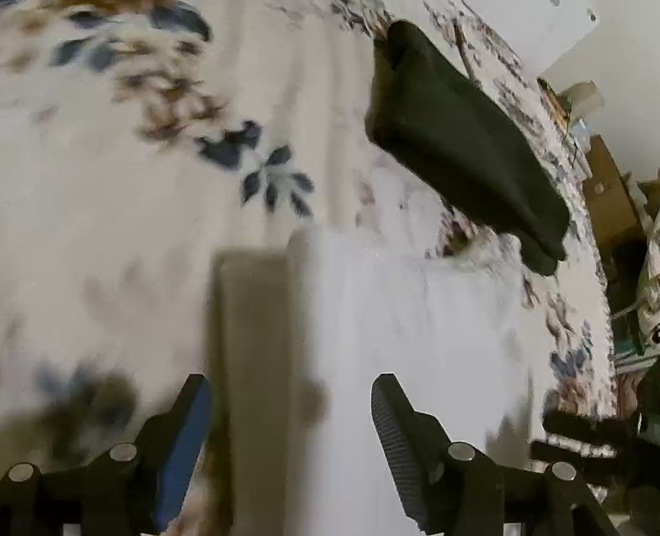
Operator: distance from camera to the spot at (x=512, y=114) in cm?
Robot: approximately 63.5 cm
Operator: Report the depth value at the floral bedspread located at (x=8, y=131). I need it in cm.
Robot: approximately 12.8 cm
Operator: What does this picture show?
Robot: A wrist or gripper camera looks over a floral-covered surface holding a white folded cloth and a dark green-black one, with some clutter off to the right.
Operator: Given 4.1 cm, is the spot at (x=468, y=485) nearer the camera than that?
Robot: no
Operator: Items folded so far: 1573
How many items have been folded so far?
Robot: 1573 items
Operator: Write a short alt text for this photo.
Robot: Folded cloth items lie on a flower-patterned fabric, with black gripper jaws in the foreground.
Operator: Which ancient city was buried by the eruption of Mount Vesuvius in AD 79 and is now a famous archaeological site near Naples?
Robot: Pompeii
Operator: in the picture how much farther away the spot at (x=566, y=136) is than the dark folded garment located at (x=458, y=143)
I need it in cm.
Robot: approximately 90.6 cm
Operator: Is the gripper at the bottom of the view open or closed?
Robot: It is open
